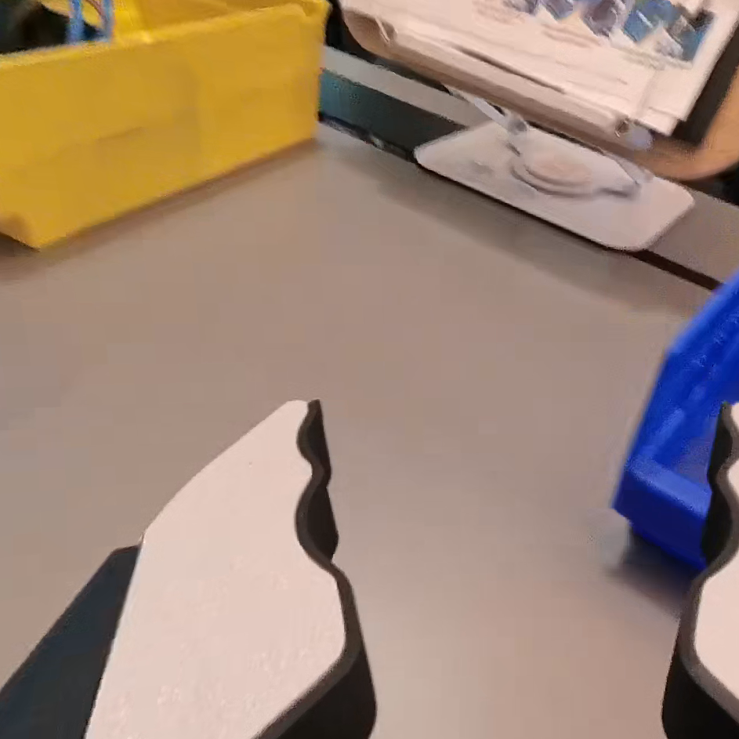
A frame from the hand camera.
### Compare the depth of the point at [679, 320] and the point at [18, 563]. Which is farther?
The point at [679, 320].

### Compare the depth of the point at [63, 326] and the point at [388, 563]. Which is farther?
The point at [63, 326].

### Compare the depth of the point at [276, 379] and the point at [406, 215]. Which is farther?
The point at [406, 215].

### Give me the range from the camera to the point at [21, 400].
13.6 inches.

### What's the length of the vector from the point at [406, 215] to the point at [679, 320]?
8.8 inches.

